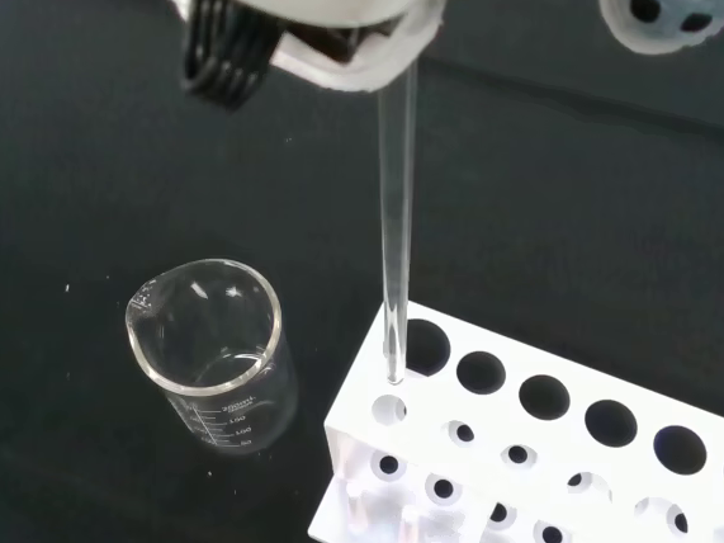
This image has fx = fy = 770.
**Question:** Can you tell how far point <661, 520> is from the camera? Round it.
**Answer:** About 39 centimeters

**Question:** Can you tell how far point <496, 142> is from the camera? Round it.
**Answer:** About 52 centimeters

**Question:** Can you tell how far point <504, 251> is from the camera? Round it.
**Answer:** About 47 centimeters

**Question:** Can you tell how far point <569, 395> is from the camera? Round it.
**Answer:** About 34 centimeters

